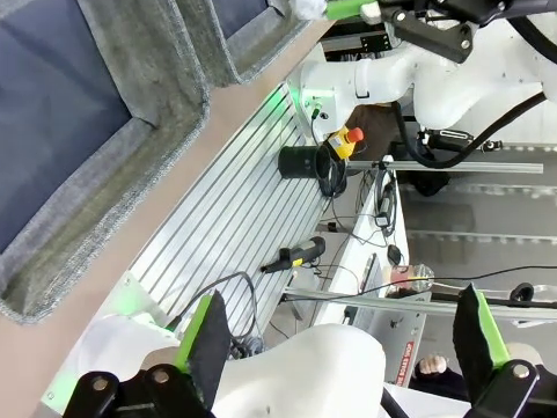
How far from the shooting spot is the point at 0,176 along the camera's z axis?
302mm

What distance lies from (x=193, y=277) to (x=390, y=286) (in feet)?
2.532

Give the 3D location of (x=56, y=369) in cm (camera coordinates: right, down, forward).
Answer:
(-22.1, 15.8, 35.4)

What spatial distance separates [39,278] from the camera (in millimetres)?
301

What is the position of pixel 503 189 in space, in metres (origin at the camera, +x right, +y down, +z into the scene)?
(1.945, -0.160, 3.291)

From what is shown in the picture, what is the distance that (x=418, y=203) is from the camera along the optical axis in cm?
350.1

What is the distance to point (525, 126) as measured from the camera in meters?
3.482

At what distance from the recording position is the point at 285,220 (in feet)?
3.319

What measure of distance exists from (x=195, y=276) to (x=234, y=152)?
25.6 cm

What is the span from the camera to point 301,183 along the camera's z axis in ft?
3.558

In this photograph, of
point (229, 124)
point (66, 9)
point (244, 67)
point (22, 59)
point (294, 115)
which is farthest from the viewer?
point (294, 115)

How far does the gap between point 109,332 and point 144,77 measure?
34.8cm

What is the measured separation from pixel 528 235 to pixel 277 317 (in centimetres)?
273.6

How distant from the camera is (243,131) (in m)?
0.850

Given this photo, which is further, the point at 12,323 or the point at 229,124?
the point at 229,124

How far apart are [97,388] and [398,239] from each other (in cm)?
149.8

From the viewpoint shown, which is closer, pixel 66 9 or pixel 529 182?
pixel 66 9

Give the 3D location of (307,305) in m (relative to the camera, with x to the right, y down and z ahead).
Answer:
(0.071, 0.242, 1.040)

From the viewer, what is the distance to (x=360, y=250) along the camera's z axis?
3.858 feet

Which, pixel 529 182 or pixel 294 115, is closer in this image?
pixel 294 115

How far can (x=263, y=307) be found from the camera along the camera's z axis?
0.934 meters

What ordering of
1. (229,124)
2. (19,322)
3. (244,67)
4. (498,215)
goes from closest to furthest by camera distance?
(19,322) → (244,67) → (229,124) → (498,215)

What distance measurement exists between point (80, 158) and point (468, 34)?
35.1 centimetres
